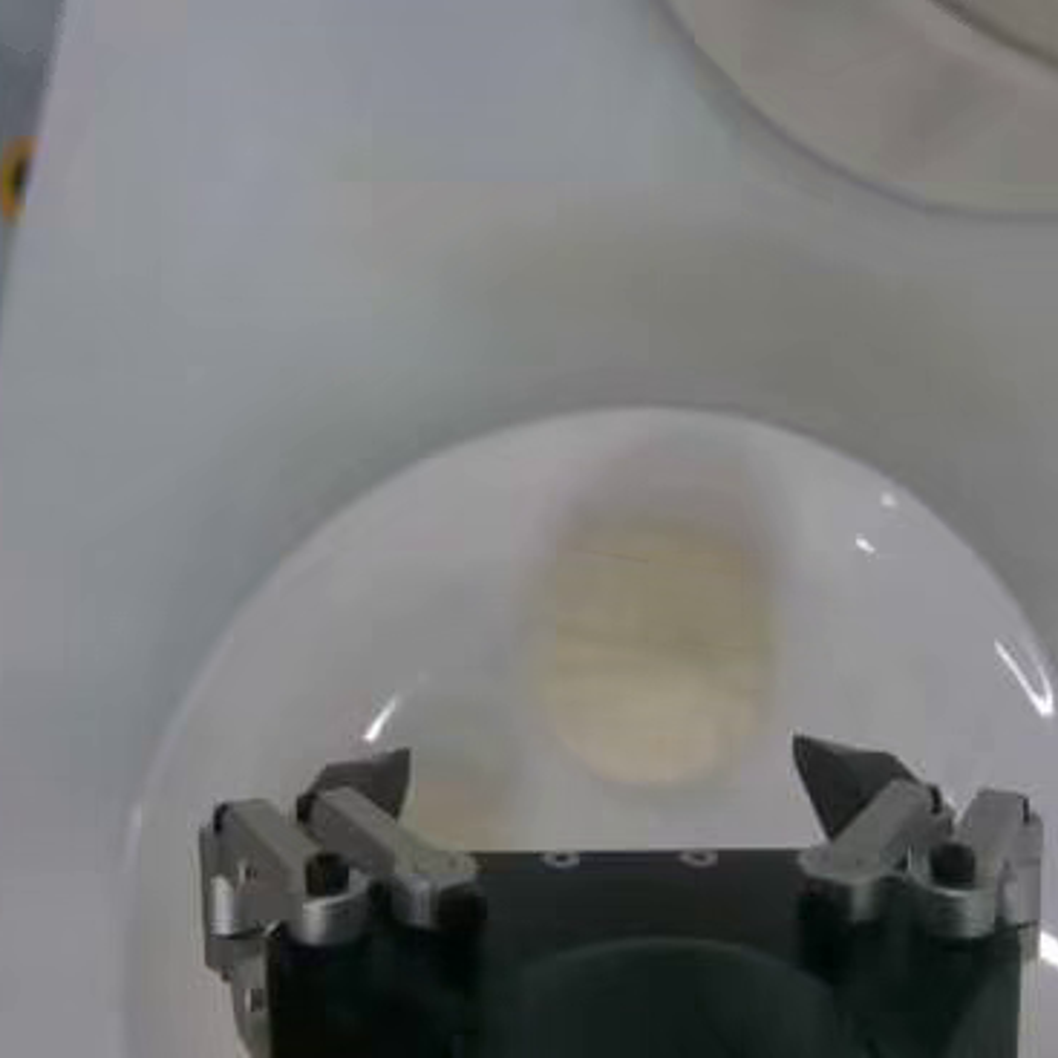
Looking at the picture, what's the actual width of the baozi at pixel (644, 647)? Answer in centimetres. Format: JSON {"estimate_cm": 8.0}
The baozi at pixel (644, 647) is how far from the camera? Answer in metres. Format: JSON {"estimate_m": 0.312}
